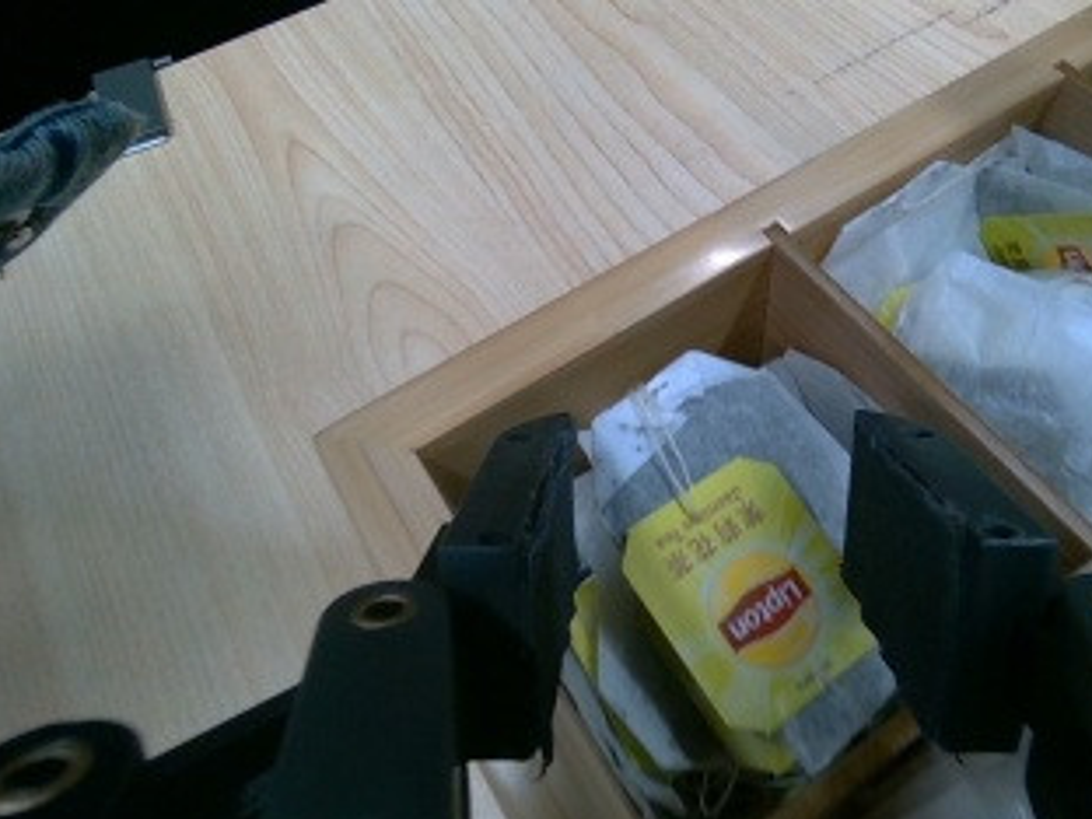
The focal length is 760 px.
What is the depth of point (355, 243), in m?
0.232
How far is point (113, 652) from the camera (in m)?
0.175
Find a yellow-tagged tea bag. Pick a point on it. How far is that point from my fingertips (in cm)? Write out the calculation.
Where the fingertips would meet: at (710, 464), depth ~ 11.2 cm
Yellow-tagged tea bag: at (729, 554), depth ~ 10.7 cm
Forward = object depth - fingertip depth = 10.7 - 11.2 = -0.5 cm
Right of the fingertips ~ 0.2 cm
Down from the fingertips ~ 1.2 cm
Straight-line distance = sqrt(forward**2 + right**2 + down**2) = sqrt((-0.5)**2 + 0.2**2 + 1.2**2) = 1.3 cm
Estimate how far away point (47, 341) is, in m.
0.222
